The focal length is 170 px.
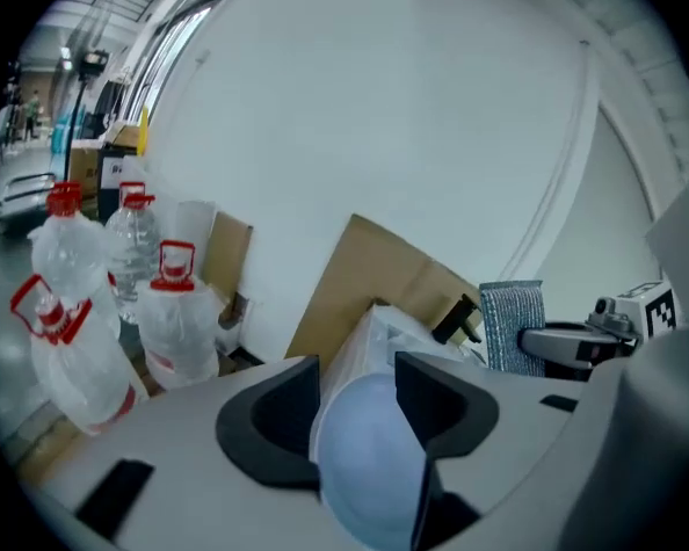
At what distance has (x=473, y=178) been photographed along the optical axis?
438mm

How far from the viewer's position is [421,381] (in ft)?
0.21

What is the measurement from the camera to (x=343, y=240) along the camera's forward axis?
583mm

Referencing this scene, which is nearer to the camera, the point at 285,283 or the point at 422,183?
the point at 422,183

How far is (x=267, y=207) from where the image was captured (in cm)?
61.5

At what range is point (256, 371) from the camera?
6.6 centimetres

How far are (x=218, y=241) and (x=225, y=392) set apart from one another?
799 mm

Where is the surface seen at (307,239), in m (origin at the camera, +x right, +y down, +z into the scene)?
(-0.132, -0.130, 0.619)

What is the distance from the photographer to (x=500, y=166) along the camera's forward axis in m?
0.40

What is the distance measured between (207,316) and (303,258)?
0.38 meters

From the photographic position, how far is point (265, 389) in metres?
0.05

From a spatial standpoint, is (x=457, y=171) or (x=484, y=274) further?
(x=484, y=274)

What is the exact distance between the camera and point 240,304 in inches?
30.25

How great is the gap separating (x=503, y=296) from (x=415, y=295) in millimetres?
443

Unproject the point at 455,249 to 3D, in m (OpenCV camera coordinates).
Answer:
(0.370, -0.085, 0.518)

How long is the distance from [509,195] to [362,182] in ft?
1.70

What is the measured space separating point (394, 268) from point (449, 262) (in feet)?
0.62

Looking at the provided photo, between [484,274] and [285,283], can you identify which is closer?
[484,274]

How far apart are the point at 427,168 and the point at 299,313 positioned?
2.348ft

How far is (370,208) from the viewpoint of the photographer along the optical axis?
21.30 inches

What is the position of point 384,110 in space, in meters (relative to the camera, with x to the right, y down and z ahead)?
(0.123, -0.539, 0.432)
